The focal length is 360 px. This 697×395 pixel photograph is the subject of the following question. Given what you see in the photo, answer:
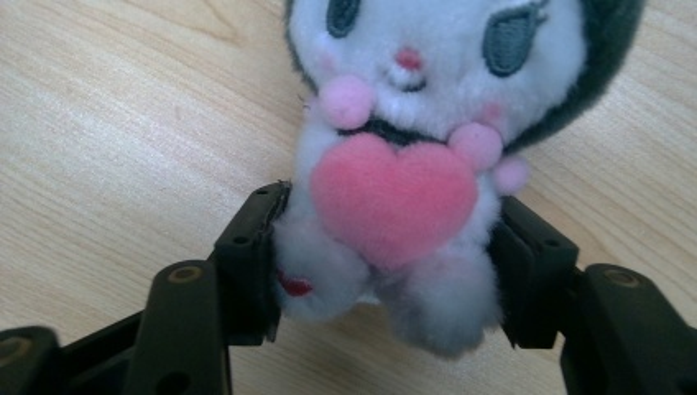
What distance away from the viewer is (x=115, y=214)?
0.383 ft

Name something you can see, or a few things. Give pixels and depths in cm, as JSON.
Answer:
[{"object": "small plush toy", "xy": [393, 155], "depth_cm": 6.3}]

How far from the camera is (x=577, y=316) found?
64 millimetres

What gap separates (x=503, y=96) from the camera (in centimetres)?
6.5

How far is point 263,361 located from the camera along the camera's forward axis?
0.126 metres

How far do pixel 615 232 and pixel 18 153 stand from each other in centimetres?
19.4

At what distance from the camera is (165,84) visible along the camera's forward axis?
4.31 inches

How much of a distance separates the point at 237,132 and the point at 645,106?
4.95 inches

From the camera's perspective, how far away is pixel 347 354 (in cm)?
12.7

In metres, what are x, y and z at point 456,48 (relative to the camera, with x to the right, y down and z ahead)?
(0.019, -0.027, 0.064)

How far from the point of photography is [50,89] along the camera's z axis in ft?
0.361

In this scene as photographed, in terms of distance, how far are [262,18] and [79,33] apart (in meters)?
0.056

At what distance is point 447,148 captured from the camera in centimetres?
6.2

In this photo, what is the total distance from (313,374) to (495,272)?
0.269 feet

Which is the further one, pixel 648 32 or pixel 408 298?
pixel 648 32

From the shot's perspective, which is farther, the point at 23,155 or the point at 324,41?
the point at 23,155

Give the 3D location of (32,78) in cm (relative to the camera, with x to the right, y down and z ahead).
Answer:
(-9.8, -3.7, 11.0)

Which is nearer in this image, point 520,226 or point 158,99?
point 520,226
